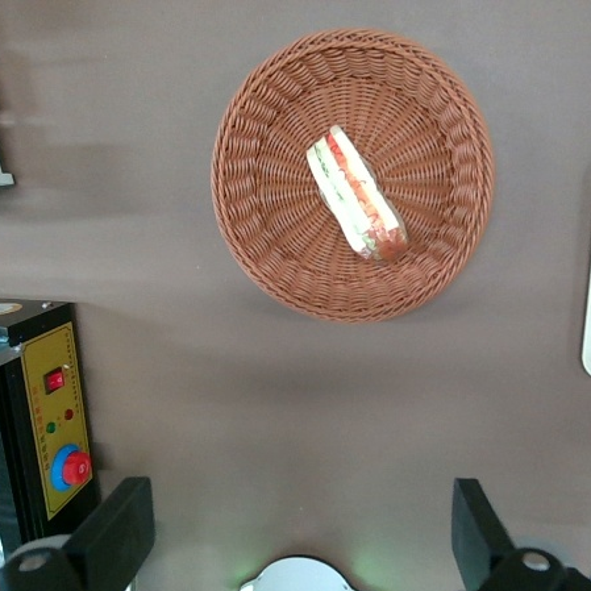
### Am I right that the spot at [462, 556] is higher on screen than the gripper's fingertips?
No

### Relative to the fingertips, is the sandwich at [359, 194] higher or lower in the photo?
Higher

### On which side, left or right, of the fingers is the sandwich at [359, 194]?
Right

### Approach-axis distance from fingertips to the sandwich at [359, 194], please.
34.7 cm

